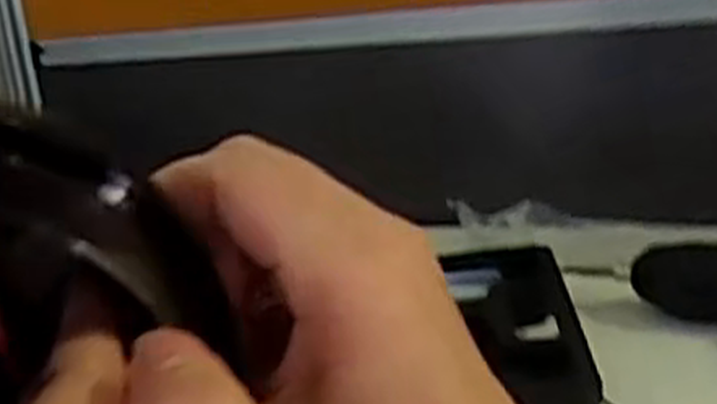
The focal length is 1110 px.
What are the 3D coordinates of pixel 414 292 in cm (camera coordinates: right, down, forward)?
(1.2, 1.9, 22.8)

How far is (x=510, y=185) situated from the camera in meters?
0.85

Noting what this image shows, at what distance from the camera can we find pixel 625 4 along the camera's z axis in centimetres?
74.2

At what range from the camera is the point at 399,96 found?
843mm

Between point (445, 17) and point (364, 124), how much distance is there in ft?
0.38

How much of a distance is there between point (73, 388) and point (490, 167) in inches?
26.53

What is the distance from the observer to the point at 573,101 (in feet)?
2.63

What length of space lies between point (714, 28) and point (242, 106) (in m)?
0.37

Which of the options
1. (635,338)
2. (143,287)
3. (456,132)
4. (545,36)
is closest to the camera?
(143,287)

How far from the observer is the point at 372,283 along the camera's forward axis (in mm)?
224

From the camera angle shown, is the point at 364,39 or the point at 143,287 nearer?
the point at 143,287

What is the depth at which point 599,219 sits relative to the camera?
767 mm

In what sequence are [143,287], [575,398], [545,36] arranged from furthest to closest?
[545,36] → [575,398] → [143,287]

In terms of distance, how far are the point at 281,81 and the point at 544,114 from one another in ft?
0.69

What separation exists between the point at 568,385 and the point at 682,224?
28.6 cm

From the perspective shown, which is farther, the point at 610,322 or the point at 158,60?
the point at 158,60

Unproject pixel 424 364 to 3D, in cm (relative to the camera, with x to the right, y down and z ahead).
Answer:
(1.3, 3.3, 22.7)

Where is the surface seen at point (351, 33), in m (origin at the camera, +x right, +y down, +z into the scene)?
(-0.005, -0.127, 0.829)

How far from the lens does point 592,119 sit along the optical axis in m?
0.80

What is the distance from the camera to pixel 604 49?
2.518ft

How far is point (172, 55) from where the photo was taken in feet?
3.03

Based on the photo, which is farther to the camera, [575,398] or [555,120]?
[555,120]

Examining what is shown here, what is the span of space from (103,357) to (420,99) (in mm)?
648
